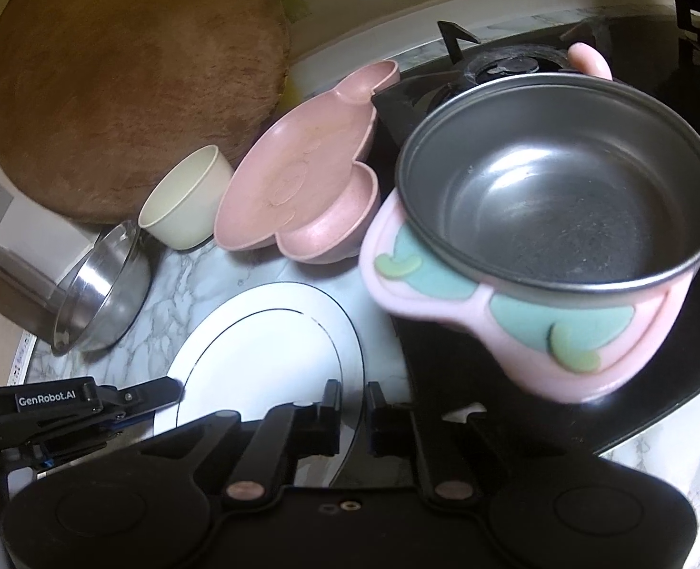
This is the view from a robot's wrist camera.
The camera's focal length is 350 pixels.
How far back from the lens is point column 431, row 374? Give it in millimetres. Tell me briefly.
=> The camera sees point column 431, row 374 at a depth of 160 millimetres.
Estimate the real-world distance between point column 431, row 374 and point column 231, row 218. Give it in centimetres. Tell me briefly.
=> A string stretched from point column 431, row 374 to point column 231, row 218 would measure 22.6 centimetres.
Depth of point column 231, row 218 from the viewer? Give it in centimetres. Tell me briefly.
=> Point column 231, row 218 lies at roughly 30.2 centimetres from the camera.
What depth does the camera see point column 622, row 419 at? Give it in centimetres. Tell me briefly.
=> The camera sees point column 622, row 419 at a depth of 10.6 centimetres.
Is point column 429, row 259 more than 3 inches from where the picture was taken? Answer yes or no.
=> yes
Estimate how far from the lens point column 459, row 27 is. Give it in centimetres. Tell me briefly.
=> Looking through the camera, point column 459, row 27 is about 24.8 centimetres away.
